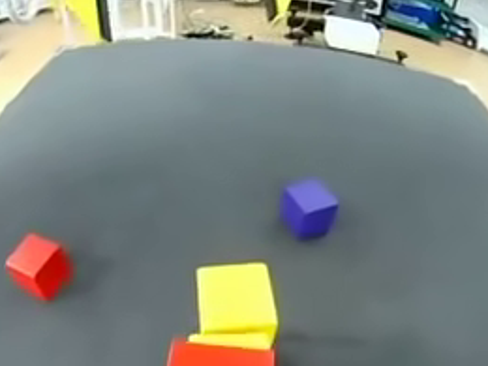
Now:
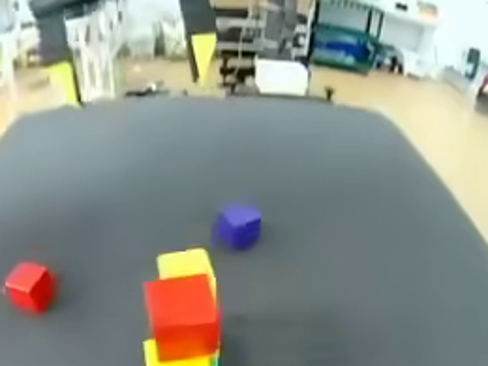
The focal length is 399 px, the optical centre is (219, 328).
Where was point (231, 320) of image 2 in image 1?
[289, 333]
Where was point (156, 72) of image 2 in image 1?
[221, 15]
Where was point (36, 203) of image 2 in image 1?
[64, 156]
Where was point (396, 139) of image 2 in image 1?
[487, 124]
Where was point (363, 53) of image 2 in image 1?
[437, 21]
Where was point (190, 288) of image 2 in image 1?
[242, 362]
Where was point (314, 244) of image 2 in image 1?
[395, 246]
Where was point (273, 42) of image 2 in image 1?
out of view
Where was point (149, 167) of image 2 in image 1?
[203, 122]
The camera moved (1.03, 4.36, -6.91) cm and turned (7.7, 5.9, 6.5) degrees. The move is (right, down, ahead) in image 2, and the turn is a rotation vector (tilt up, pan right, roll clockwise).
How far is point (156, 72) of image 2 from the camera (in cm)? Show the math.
Match in image 1: (221, 15)
Lens distortion: too large to triangulate
Estimated depth: about 291.5 cm
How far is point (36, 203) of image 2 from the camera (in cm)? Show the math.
Match in image 1: (64, 156)
Lens distortion: too large to triangulate
Estimated depth: about 41.4 cm
